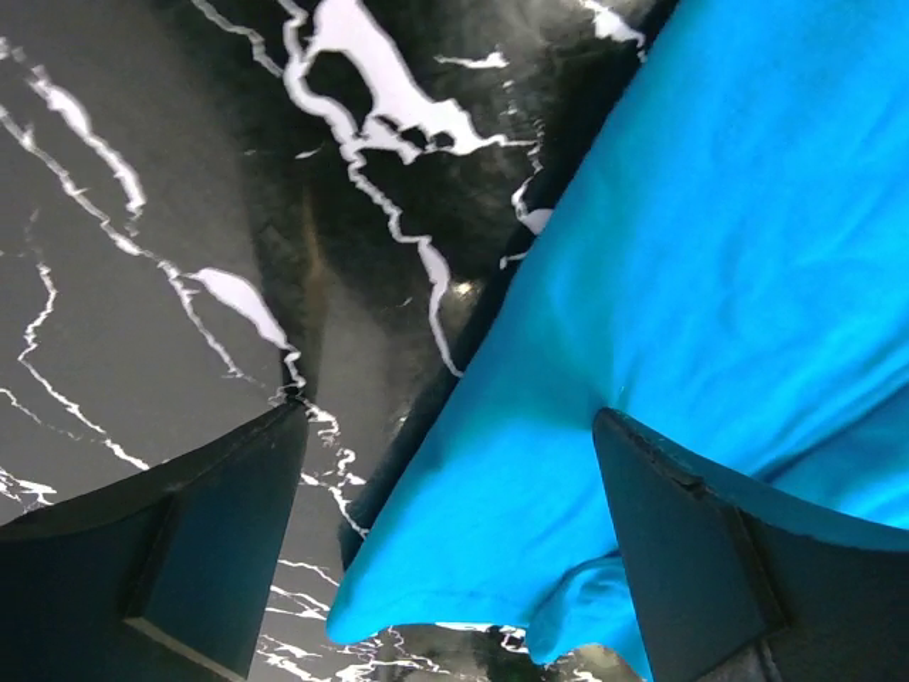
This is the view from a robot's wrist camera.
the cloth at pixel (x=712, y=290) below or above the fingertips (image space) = above
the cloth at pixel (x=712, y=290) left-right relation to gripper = right
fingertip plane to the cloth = 0.8 centimeters
